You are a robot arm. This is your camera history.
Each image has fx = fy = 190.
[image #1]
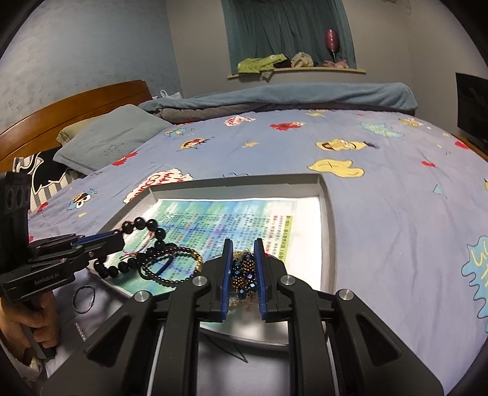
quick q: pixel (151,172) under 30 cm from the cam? no
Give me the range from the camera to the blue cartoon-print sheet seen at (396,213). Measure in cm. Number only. 17
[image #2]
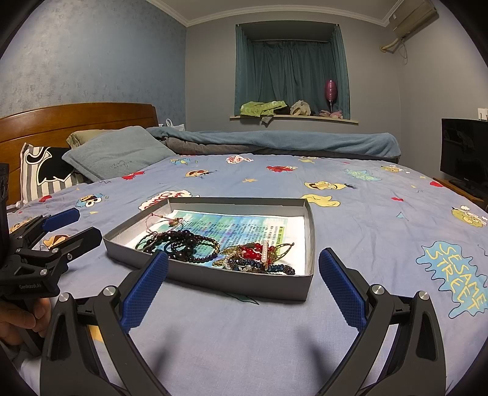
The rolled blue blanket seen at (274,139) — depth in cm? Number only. 113
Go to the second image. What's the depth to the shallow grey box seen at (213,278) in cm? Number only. 17
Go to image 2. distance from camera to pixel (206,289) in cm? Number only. 18
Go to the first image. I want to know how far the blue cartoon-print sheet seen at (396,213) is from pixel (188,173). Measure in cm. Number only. 39
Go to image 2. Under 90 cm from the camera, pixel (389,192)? yes
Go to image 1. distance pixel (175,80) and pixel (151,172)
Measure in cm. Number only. 210
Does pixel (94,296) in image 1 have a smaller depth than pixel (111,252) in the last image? yes
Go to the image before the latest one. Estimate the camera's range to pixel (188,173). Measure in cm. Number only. 40
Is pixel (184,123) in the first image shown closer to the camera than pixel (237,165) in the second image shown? no
